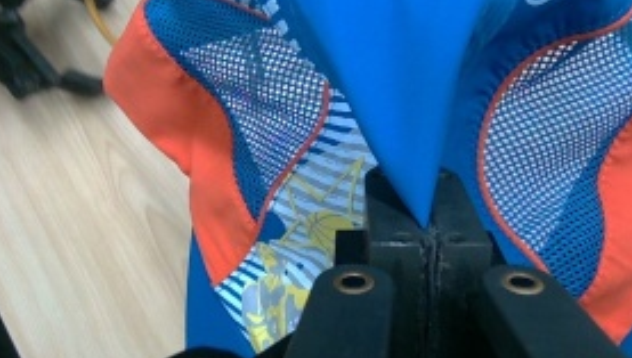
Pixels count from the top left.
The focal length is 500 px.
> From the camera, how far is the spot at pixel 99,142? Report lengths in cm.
Looks like 45.3 cm.
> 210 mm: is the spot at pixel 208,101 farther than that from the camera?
No
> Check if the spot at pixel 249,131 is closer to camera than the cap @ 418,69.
No
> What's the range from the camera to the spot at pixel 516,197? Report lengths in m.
About 0.111 m.
